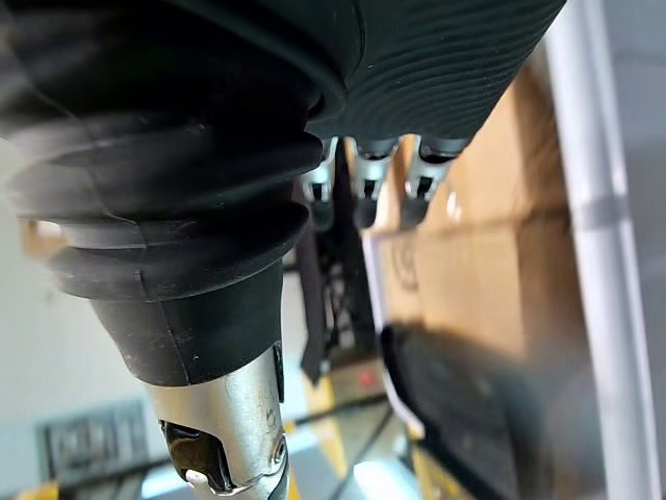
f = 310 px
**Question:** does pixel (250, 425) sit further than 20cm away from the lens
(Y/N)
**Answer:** N

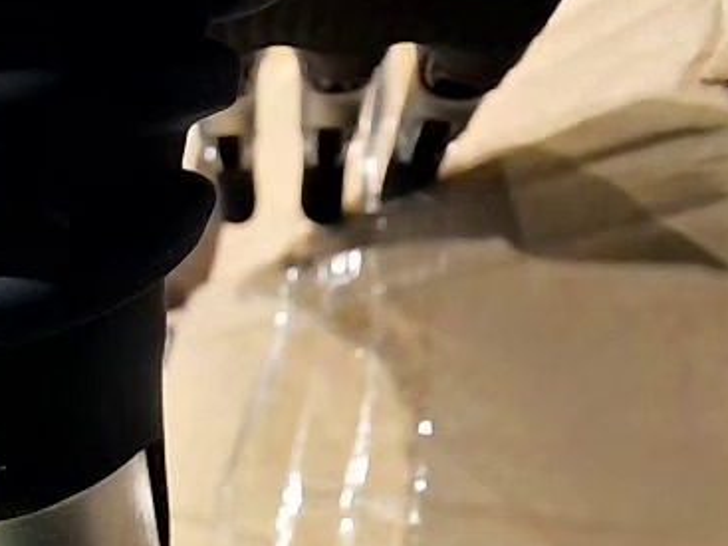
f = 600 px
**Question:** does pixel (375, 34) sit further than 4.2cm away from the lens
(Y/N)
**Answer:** Y

